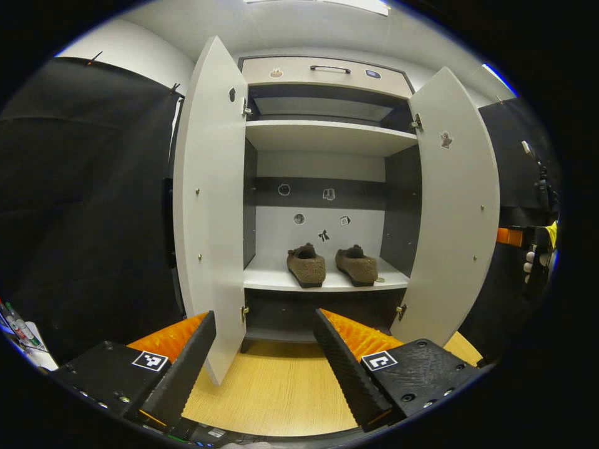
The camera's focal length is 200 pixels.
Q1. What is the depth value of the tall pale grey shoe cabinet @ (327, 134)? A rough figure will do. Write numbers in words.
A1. Fifty centimetres

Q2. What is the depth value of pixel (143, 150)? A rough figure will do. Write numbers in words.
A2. Seventy centimetres

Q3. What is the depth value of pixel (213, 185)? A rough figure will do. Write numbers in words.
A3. Twenty-nine centimetres

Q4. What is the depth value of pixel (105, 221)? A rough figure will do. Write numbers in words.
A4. Fifty-four centimetres

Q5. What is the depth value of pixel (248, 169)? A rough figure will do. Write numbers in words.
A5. Fifty-eight centimetres

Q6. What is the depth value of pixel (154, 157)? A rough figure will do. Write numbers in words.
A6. Seventy-seven centimetres

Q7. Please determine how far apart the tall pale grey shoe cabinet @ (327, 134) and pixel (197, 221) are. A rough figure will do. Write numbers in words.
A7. Forty-four centimetres

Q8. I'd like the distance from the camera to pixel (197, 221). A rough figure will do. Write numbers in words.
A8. Twenty-four centimetres

